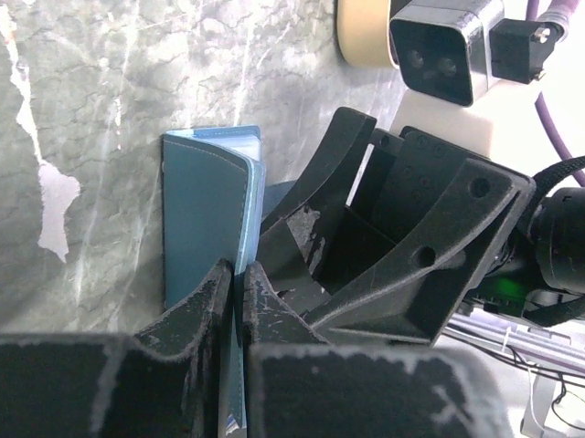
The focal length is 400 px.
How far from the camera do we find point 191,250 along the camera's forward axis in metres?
0.170

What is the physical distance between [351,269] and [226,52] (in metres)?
0.134

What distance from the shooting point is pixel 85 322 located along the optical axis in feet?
0.525

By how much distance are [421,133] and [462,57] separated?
3.6cm

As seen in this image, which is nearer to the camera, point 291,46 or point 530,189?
point 530,189

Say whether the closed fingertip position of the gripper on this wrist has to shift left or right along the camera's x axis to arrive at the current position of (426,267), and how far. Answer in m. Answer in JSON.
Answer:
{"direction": "right", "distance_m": 0.071}

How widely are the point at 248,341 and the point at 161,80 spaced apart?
136 mm

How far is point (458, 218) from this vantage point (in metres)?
0.156

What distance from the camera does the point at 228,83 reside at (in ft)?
0.700

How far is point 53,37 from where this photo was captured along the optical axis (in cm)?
12.7

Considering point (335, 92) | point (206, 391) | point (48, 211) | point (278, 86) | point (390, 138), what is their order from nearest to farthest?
point (206, 391) < point (48, 211) < point (390, 138) < point (278, 86) < point (335, 92)

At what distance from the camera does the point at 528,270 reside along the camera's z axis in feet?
0.852

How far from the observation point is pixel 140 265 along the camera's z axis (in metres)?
0.181

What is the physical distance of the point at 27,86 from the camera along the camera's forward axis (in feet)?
0.403

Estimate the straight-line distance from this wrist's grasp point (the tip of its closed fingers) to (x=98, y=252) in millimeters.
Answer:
63

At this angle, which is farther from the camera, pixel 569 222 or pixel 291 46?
pixel 291 46

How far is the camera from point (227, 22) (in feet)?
0.663

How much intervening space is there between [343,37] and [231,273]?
246mm

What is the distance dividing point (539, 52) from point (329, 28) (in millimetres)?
176

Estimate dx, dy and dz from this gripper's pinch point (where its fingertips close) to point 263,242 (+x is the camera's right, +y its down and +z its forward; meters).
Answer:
(0.006, -0.007, 0.038)

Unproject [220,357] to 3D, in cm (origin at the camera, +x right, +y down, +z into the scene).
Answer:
(-1.5, 2.9, 8.2)

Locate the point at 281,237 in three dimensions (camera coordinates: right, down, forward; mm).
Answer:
(-6, 9, 193)

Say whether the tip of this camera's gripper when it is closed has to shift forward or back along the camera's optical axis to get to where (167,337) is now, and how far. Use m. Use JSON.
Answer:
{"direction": "back", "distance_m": 0.071}

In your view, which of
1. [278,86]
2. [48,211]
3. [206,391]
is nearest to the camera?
[206,391]

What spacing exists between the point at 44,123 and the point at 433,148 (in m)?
0.159

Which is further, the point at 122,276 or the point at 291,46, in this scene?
the point at 291,46

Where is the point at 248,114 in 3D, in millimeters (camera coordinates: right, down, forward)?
(-27, -62, 233)
